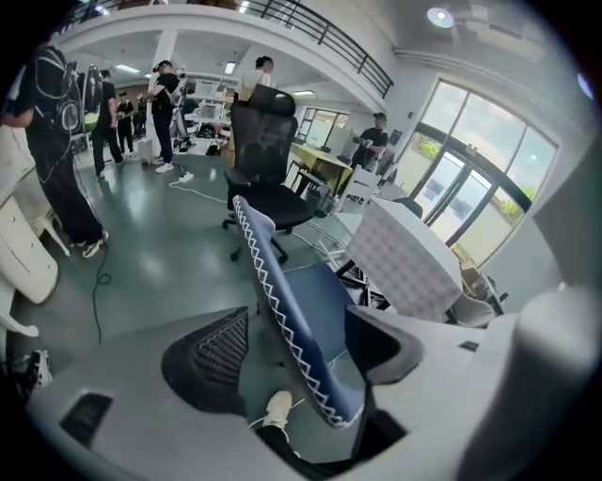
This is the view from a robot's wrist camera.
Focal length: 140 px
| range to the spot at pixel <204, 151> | 97.3 in |
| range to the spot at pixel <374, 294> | 47.3 in |
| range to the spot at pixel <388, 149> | 121.5 in |
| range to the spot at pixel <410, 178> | 126.0 in |
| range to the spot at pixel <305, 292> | 23.0 in |
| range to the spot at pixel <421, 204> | 122.3 in |
